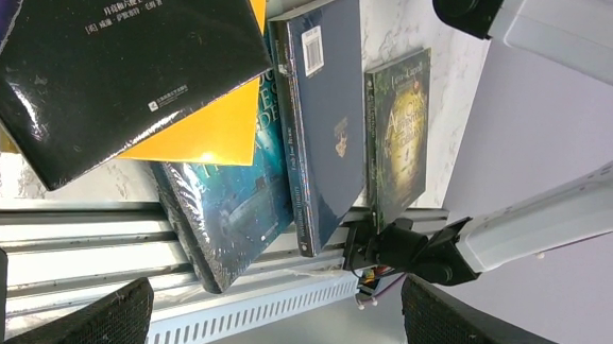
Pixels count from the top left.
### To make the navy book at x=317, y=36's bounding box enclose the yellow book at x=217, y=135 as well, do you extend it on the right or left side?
left

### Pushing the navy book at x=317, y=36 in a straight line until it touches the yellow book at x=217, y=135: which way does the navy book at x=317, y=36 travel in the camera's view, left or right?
left

